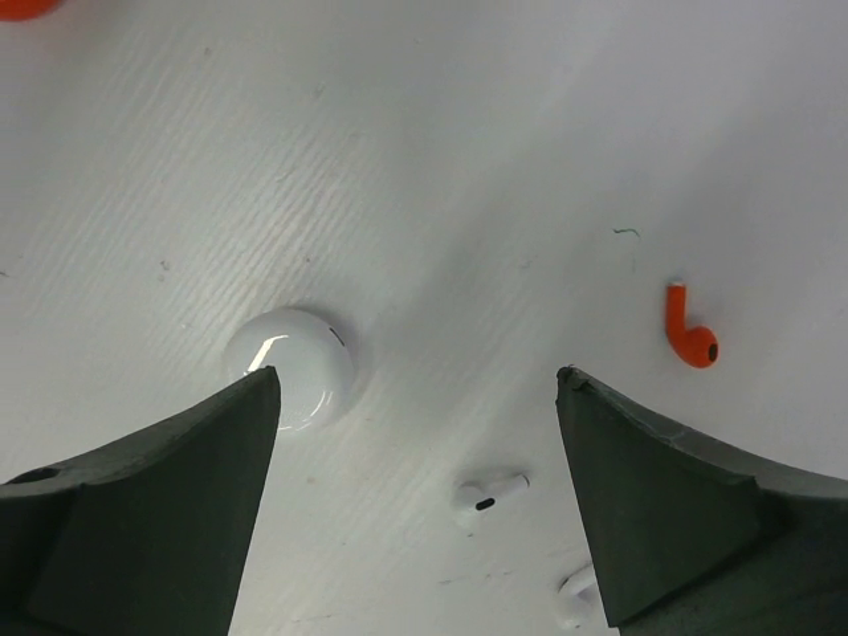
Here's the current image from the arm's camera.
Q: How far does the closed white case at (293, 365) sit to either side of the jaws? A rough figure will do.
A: 45 mm left.
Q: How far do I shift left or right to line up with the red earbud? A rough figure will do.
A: 99 mm right.
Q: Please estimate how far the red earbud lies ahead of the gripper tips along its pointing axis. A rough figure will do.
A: Approximately 34 mm.
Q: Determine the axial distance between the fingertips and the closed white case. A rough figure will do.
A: Approximately 24 mm.
